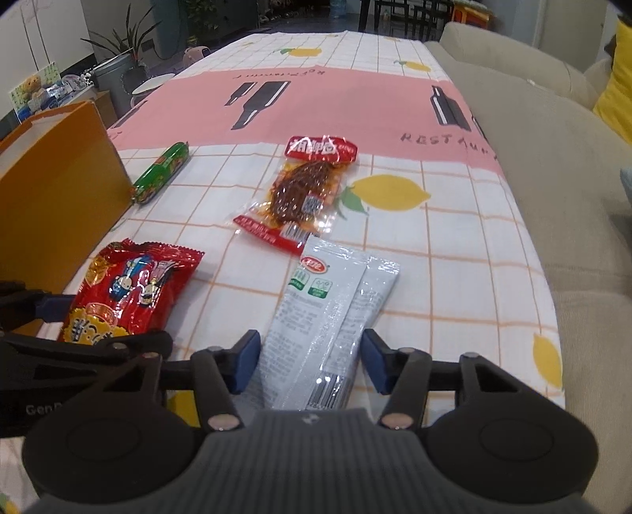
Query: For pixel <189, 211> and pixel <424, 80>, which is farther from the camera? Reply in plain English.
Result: I think pixel <424, 80>.
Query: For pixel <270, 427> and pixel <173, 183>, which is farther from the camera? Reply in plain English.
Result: I think pixel <173, 183>.
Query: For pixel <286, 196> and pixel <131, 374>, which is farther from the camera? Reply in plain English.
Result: I think pixel <286, 196>.
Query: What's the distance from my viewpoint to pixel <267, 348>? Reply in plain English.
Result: 146 mm.
